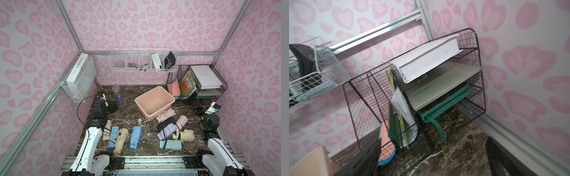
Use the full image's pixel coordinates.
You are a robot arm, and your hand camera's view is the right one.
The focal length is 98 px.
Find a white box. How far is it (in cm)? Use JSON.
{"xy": [425, 61], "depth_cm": 23.9}
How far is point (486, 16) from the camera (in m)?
0.237
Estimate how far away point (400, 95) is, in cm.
26.8
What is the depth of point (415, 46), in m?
0.507
